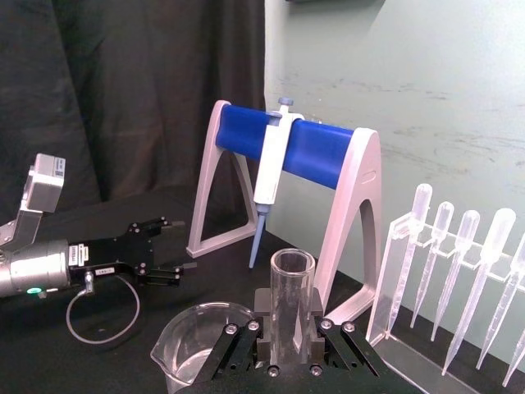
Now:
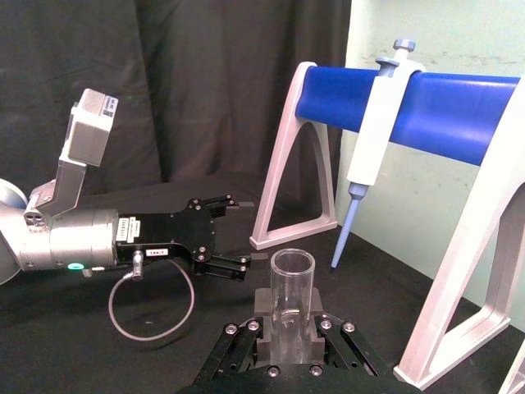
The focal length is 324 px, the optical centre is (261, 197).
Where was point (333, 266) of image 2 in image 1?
[250, 267]
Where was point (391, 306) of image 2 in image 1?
hidden
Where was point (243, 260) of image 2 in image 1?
[177, 270]
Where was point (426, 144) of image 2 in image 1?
[305, 174]
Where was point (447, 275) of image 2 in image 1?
[322, 265]
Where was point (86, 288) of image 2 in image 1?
[41, 308]
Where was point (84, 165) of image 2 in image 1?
[41, 212]
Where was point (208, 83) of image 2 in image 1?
[140, 107]
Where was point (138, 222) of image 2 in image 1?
[86, 248]
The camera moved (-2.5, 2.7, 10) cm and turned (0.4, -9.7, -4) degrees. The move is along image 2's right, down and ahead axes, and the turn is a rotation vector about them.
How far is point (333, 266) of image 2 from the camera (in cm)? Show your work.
In image 1: (250, 267)
Lens distortion: small
With the camera's turn undone = (250, 267) rotated by (-0.4, 9.7, 4) degrees = (300, 271)
Shift in x = 300 − 333 = -33 px
Pixels from centre = 300 − 261 = 39 px
Depth = (focal length × move right − pixels from centre × move ahead) / shift = (324 × (-2.5) − 39 × 10) / (-33) = (-810 − 390) / (-33) = -1200 / (-33) = 36.4 cm
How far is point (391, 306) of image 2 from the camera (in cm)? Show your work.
In image 1: hidden, so can't triangulate
Depth by eye ≈ 41.2 cm
